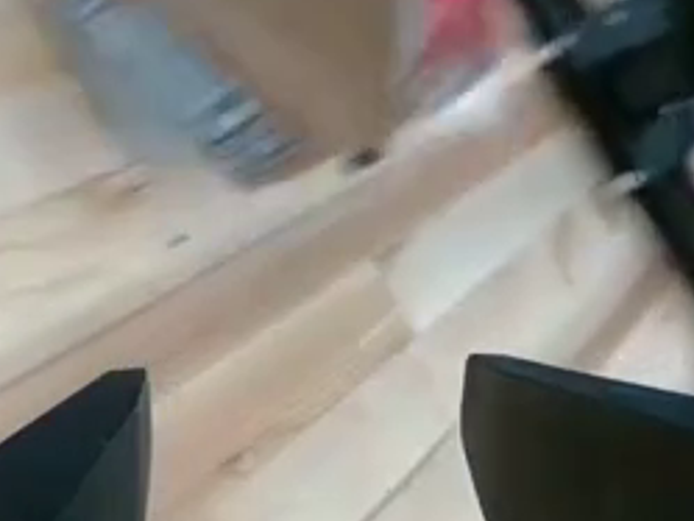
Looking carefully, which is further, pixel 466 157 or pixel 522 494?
pixel 466 157

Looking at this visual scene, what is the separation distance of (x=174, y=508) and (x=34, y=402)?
0.064 m

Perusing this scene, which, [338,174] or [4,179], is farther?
[338,174]

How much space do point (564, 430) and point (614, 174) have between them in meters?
0.634

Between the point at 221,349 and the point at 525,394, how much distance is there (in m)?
0.279

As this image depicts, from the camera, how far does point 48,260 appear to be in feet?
1.038

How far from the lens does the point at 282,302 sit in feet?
1.299

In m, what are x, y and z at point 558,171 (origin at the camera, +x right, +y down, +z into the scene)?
(0.139, -0.060, 0.630)

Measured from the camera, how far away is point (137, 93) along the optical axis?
345 mm

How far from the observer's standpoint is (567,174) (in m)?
0.638

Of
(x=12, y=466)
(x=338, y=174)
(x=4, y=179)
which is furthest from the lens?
(x=338, y=174)

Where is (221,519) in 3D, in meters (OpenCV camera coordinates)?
(-0.047, 0.095, 0.331)

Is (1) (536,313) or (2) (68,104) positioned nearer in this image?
(2) (68,104)

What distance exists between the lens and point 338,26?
0.982 feet

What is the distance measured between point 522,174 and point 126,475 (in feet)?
1.721

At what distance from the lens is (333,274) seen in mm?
425

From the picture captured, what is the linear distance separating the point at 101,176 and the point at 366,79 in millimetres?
114

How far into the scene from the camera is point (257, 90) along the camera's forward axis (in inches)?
12.43

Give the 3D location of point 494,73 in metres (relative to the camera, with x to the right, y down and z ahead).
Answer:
(0.096, -0.125, 0.623)

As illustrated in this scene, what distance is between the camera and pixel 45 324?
0.306m

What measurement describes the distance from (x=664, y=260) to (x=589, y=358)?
167mm

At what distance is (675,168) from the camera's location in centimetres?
69.2

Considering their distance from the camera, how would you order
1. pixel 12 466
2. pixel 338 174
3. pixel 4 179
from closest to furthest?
1. pixel 12 466
2. pixel 4 179
3. pixel 338 174
